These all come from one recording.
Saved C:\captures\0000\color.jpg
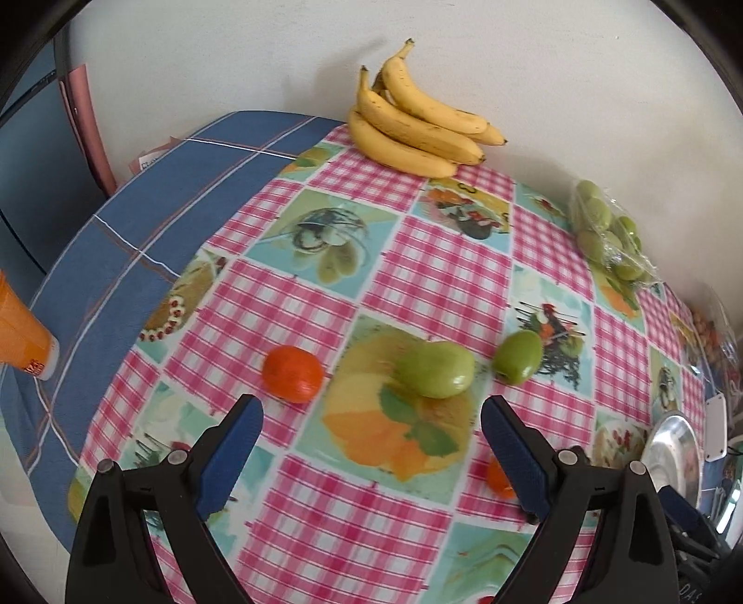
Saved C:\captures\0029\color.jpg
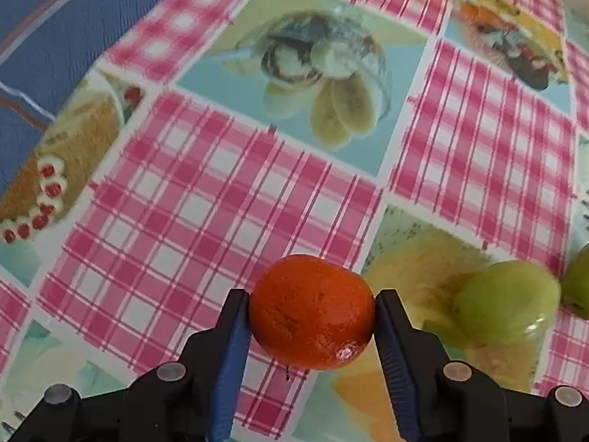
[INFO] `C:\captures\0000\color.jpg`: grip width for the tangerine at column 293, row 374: 4.0 centimetres.
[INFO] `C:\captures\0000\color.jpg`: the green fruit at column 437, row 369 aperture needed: 3.8 centimetres.
